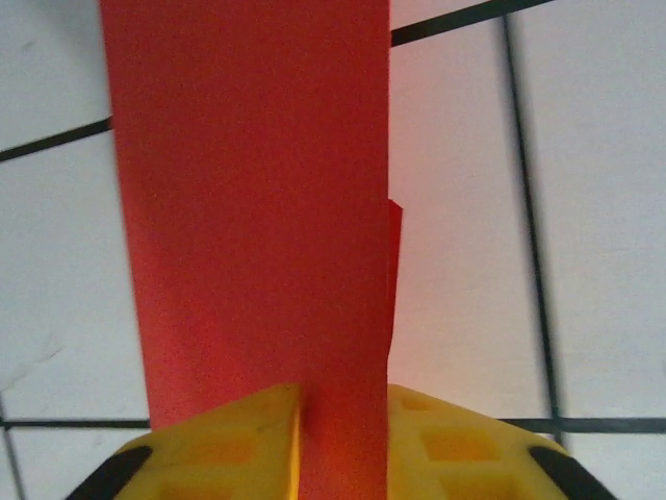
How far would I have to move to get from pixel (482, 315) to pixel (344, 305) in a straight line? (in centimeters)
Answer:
3.5
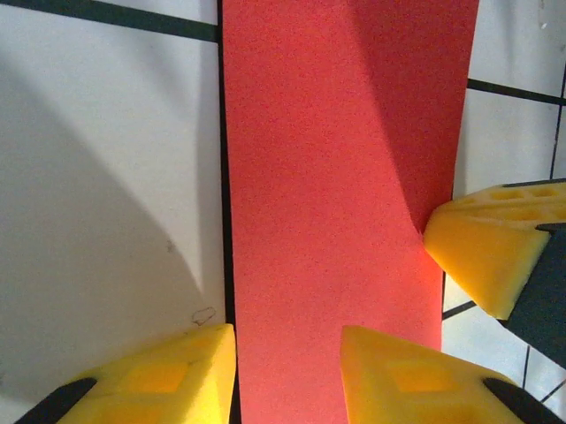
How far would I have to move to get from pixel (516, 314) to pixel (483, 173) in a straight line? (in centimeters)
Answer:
7.0
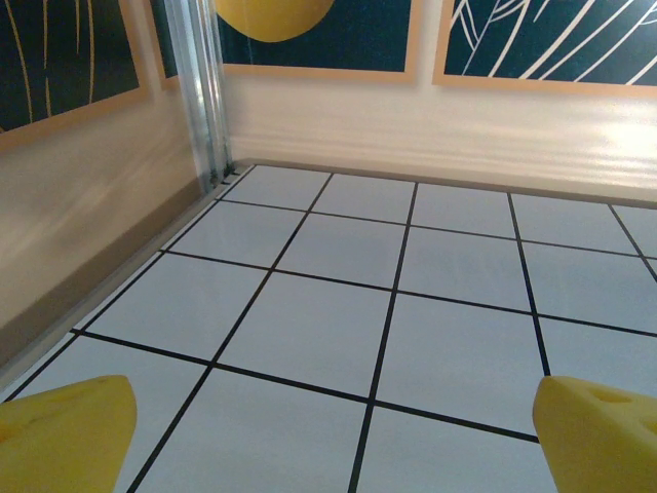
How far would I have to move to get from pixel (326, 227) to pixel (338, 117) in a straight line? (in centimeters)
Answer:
16.5
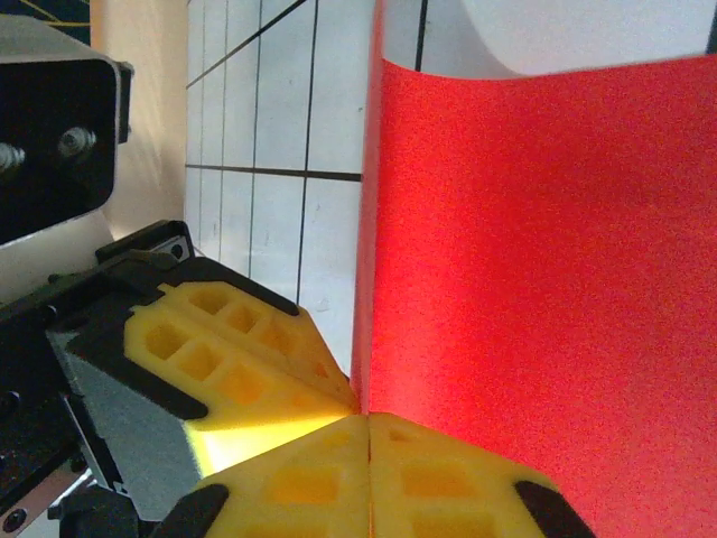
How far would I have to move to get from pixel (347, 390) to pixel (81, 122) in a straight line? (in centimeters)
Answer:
9.4
